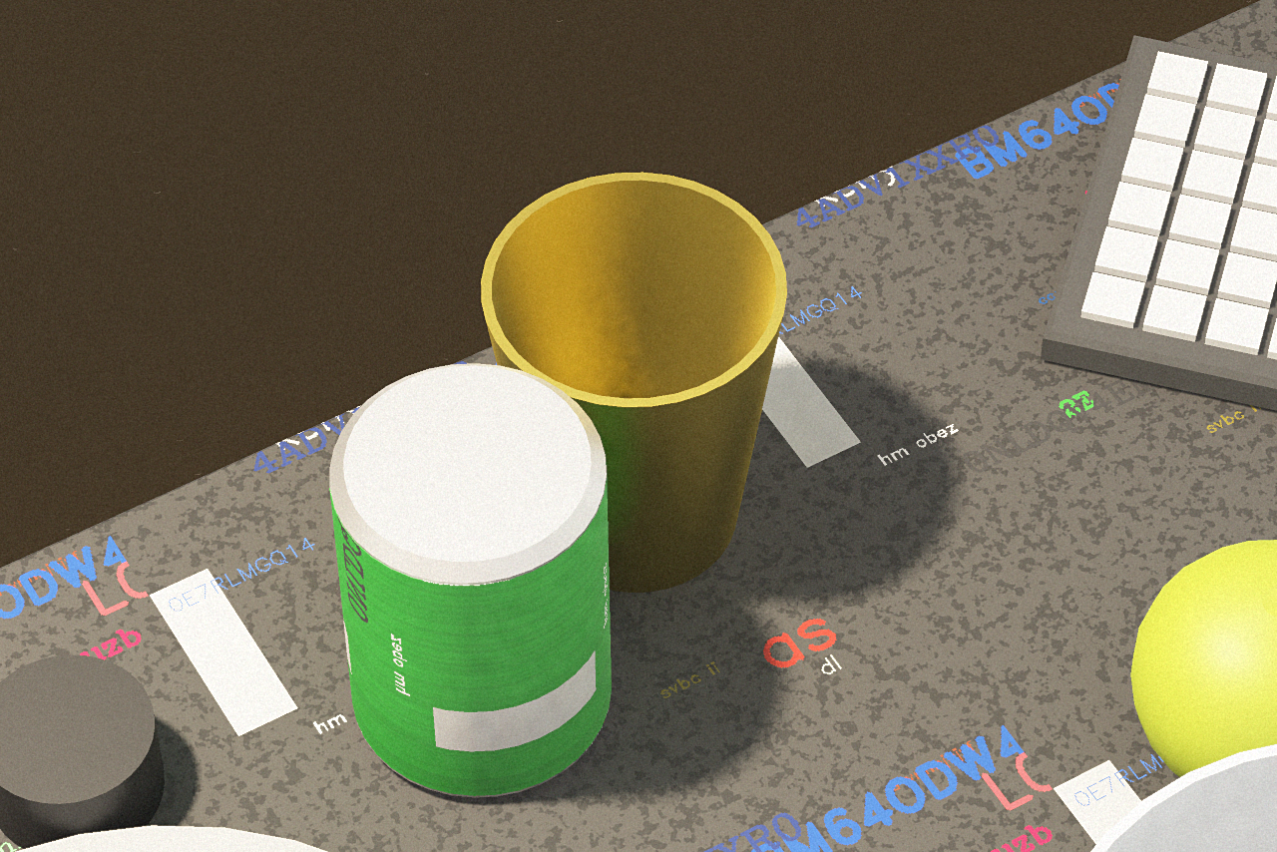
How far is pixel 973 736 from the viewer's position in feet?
4.016

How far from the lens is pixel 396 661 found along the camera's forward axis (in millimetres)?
1166

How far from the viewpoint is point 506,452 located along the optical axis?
1.149 m

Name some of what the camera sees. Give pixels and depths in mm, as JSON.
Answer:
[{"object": "can", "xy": [474, 578], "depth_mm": 1127}, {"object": "cup", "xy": [647, 329], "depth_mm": 1258}]

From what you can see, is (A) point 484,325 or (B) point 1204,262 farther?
(A) point 484,325

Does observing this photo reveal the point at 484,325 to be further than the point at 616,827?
Yes

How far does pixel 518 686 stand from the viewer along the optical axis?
1.169 metres

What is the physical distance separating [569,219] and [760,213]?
41.9cm

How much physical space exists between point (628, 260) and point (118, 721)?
0.645 feet

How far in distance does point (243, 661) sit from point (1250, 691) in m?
0.291

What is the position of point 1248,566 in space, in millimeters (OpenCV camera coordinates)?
(167, 38, 1177)

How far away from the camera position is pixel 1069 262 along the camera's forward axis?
131.5cm

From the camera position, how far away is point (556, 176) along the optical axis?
61.10 inches

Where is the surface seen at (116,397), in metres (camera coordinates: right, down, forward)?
(-0.183, -0.010, 1.509)

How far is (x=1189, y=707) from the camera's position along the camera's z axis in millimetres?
1167

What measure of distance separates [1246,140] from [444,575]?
0.345 m

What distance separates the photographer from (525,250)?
1215mm

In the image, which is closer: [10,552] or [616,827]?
[616,827]
